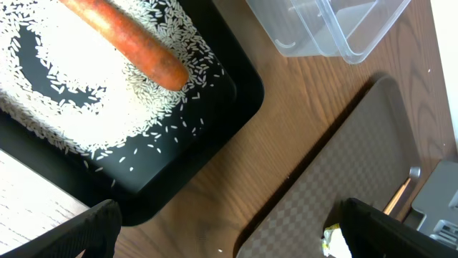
- Gripper needs to face the carrot at [150, 56]. What's the shift across and up/down?
- left: 6.5 cm, up: 4.2 cm
- How far should you strafe to line up with the black tray at [144, 192]?
- left: 8.5 cm
- Tell me the distance from the viewpoint to the carrot at [150, 56].
- 19.0 cm
- How far forward is the black tray at [144, 192], measured from the fingertips along where the gripper points?
- 10.8 cm
